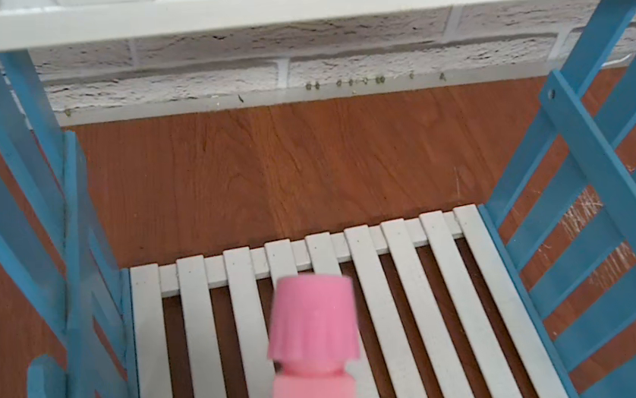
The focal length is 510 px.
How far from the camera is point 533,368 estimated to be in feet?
1.122

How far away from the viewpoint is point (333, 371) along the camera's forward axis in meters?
0.082

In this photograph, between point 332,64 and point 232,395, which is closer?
point 232,395

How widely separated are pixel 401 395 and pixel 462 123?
0.863ft

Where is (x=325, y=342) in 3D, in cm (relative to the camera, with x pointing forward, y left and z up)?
(8.2, -0.1, -2.2)

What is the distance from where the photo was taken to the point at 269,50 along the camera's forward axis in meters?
0.485

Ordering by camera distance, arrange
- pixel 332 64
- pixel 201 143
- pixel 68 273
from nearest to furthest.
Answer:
pixel 68 273, pixel 201 143, pixel 332 64

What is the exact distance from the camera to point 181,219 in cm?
40.1

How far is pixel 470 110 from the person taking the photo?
503 millimetres

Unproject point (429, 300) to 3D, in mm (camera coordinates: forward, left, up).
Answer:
(366, -81, -71)

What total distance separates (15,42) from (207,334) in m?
0.254

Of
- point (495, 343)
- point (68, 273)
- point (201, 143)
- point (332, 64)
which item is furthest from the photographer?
point (332, 64)

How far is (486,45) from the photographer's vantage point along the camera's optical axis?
545 millimetres

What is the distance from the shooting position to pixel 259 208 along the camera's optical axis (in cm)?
41.5

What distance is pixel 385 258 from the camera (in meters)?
0.393

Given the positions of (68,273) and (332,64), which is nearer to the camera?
(68,273)

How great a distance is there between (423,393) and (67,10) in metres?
0.294

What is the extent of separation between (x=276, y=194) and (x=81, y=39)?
12.40 inches

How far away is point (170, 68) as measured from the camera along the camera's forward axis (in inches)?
18.52

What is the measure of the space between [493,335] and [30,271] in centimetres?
29.6

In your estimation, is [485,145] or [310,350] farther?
[485,145]

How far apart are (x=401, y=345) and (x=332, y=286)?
276mm

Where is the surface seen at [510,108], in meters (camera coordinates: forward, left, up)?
(0.511, -0.189, 0.080)
